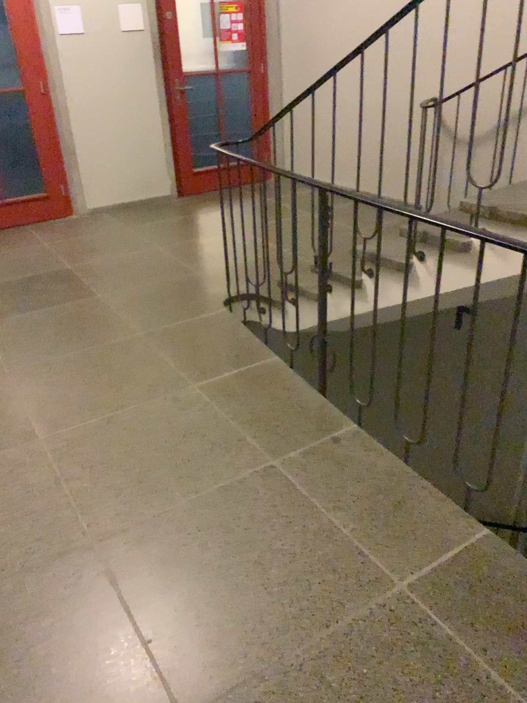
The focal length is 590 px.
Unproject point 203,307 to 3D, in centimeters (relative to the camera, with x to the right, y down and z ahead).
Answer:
(-35, -22, 349)

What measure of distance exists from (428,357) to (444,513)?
0.53 m

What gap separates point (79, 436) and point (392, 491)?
4.12ft

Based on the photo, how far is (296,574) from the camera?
173 cm

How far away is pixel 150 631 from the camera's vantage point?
1.58 metres

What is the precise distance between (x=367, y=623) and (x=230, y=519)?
0.56m

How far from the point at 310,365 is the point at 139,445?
35.9 inches

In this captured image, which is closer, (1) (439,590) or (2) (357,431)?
(1) (439,590)

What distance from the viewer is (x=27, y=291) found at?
388 cm

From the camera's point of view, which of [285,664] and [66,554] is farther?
[66,554]

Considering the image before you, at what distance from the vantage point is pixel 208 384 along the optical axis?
2.72 m

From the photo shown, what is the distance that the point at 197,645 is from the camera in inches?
60.4

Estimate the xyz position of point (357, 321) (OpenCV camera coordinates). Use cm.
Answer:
(40, -10, 250)

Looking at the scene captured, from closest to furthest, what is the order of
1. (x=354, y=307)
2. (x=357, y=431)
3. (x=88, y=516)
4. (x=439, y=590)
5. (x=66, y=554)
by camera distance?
(x=439, y=590) → (x=66, y=554) → (x=88, y=516) → (x=357, y=431) → (x=354, y=307)

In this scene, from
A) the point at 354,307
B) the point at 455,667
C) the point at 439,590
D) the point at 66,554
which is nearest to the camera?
the point at 455,667

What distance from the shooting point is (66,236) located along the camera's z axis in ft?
16.2

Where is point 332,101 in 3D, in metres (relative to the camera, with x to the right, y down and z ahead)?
(0.33, -1.14, 2.75)

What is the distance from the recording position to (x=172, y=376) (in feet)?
9.20

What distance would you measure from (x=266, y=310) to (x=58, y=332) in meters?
1.18

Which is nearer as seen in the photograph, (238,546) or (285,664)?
(285,664)

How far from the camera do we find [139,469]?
2191 millimetres

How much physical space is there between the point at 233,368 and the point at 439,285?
40.4 inches

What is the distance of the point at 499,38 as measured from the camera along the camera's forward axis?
396 cm
